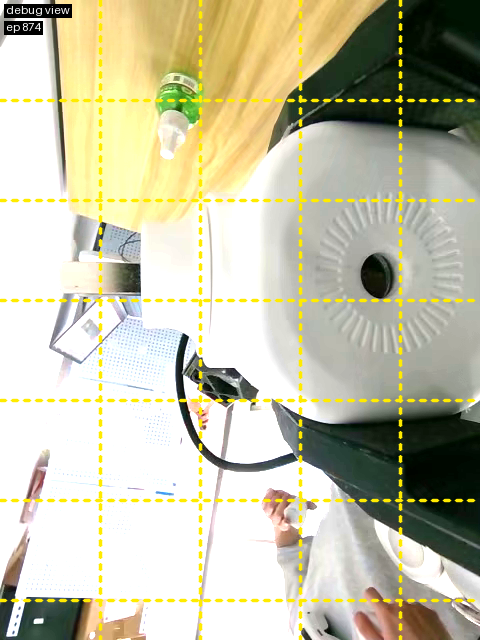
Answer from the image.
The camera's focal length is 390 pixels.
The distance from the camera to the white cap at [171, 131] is 36.4 cm.
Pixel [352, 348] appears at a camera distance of 6.9 cm.
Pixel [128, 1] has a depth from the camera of 31.3 cm.
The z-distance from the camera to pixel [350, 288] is 7.1 cm.
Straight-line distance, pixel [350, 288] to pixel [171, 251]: 3.4 cm.
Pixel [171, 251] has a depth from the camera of 7.3 cm.
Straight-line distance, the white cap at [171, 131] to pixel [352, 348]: 35.6 cm.
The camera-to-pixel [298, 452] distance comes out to 7.8 cm.
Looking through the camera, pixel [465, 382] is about 7.4 cm away.
